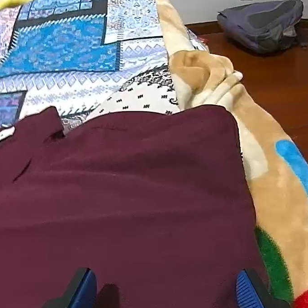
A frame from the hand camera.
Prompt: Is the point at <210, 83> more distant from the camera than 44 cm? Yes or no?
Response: no

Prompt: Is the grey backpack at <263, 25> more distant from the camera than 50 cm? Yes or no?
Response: yes

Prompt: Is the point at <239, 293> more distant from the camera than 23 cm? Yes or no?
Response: no

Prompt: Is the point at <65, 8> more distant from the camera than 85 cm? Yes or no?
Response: no

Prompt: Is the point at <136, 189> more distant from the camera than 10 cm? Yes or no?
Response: yes

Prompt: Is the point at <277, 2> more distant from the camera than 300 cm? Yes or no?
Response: no

